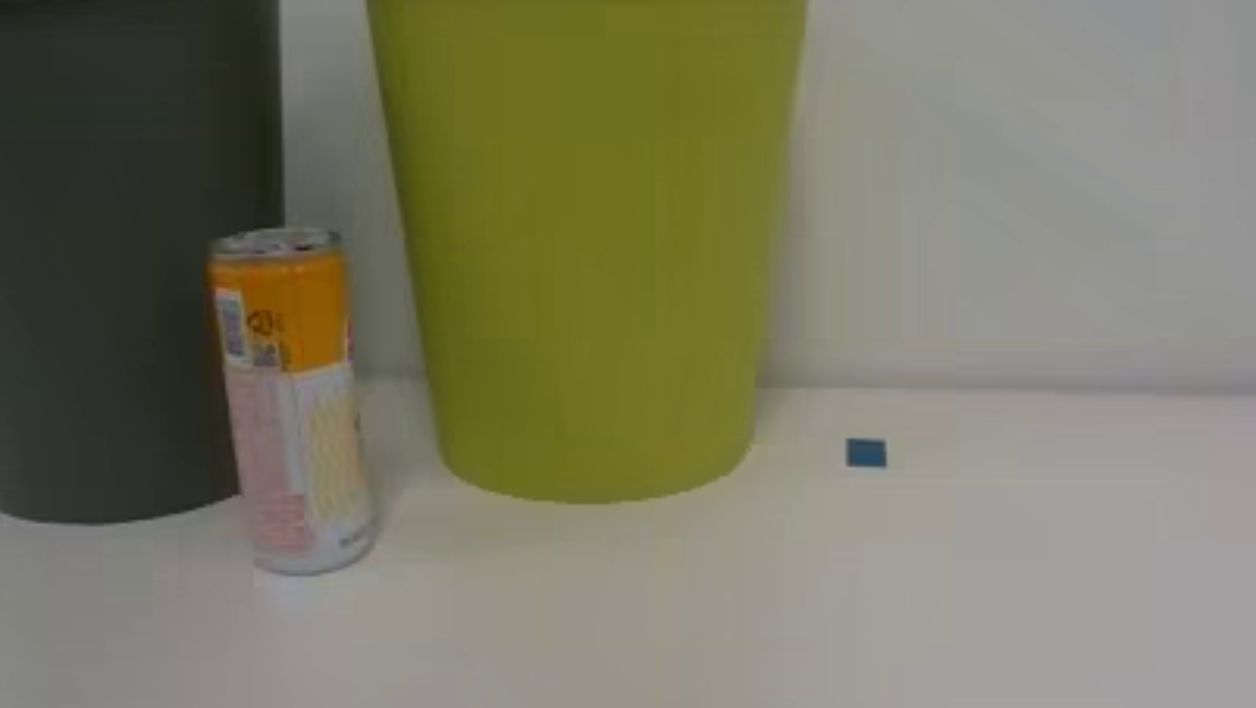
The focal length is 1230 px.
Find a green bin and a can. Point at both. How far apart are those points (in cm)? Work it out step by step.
Green bin: pixel (587, 230), depth ~ 50.9 cm
Can: pixel (295, 405), depth ~ 48.0 cm
Gap in the image plane ~ 13.8 cm
Depth gap = 50.9 - 48.0 = 2.9 cm
Straight-line distance = sqrt(gap in the image plane**2 + depth gap**2) = sqrt(13.8**2 + 2.9**2) = 14.1 cm
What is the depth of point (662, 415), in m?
0.556
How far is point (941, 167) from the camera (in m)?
0.649
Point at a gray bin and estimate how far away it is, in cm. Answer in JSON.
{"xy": [76, 252], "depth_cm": 50.9}
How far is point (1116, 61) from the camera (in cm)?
61.0
